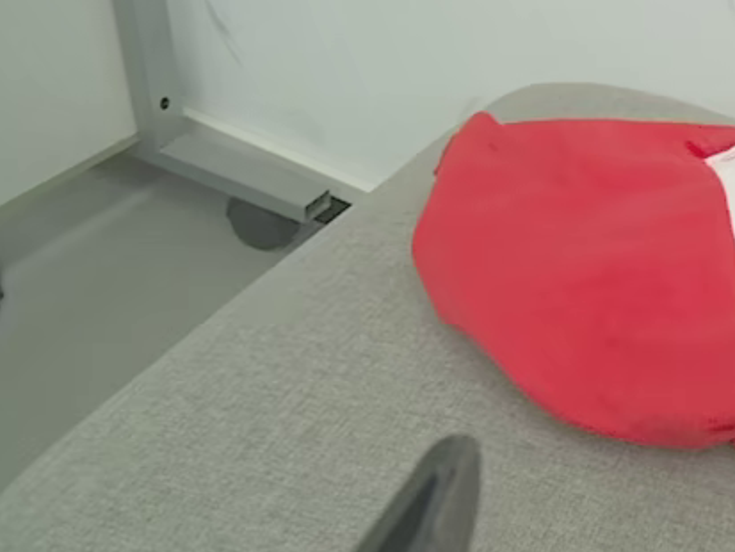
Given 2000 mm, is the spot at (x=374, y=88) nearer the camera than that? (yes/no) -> Yes.
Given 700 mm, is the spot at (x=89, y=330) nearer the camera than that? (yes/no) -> No.
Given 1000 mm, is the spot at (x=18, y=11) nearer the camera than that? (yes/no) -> Yes.
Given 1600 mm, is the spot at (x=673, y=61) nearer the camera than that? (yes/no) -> Yes.
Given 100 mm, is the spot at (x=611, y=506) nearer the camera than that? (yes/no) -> No.
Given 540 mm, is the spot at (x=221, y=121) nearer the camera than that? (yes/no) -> No.
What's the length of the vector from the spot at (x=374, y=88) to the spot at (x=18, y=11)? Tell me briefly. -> Straight line: 272 mm.
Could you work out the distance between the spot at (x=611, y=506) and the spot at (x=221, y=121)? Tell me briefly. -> Somewhere around 764 mm.
